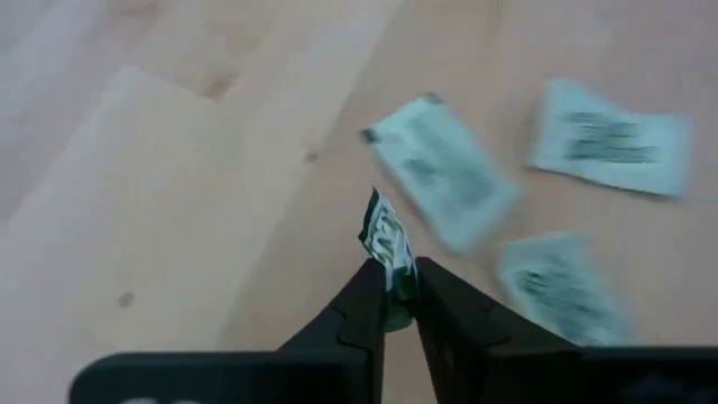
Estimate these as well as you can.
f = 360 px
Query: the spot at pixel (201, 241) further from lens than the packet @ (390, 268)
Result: Yes
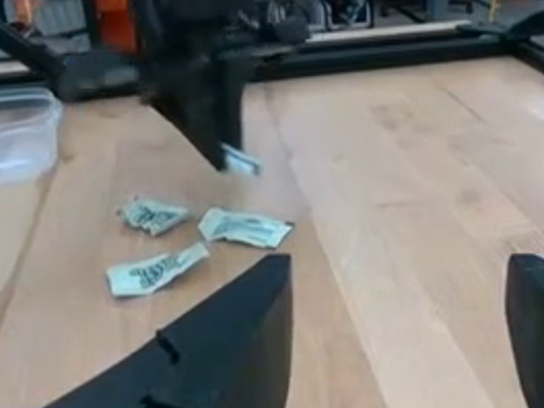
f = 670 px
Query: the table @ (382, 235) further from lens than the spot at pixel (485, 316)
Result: Yes
